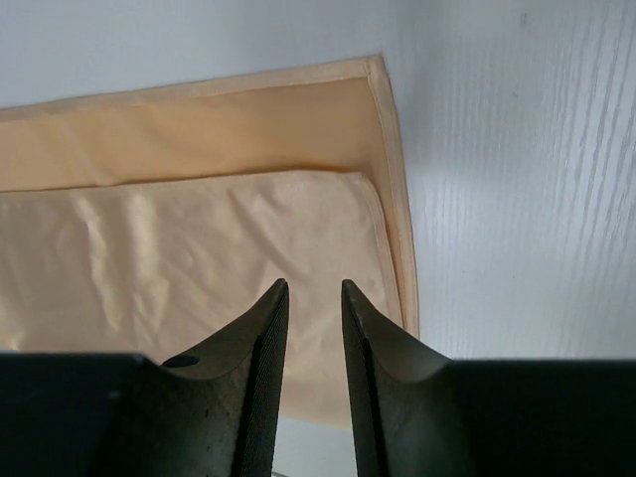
Camera distance of the point at x=584, y=150?
A. 0.281 metres
B. 0.470 metres
C. 0.787 metres
D. 0.168 metres
Answer: D
How far back from the lens is the point at x=220, y=310?
A. 0.315 metres
B. 0.188 metres
Answer: A
From the viewpoint of this shot, is the point at x=154, y=55 under 0.5 metres away?
A. Yes
B. No
Answer: A
So is the point at x=69, y=309 further from the camera than 0.7 metres, would you say?
A. Yes
B. No
Answer: B
Estimate, in the real 3D scene, the distance from the point at x=69, y=309 to the point at x=154, y=55.
A. 0.123 metres
B. 0.317 metres
C. 0.197 metres
D. 0.076 metres
Answer: B
Which of the two, the point at x=331, y=152 or the point at x=606, y=101, is further from the camera?
A. the point at x=606, y=101
B. the point at x=331, y=152
Answer: B
What is the direct line distance between the point at x=584, y=150 and the point at x=220, y=310?
A. 0.165 metres
B. 0.264 metres
Answer: B
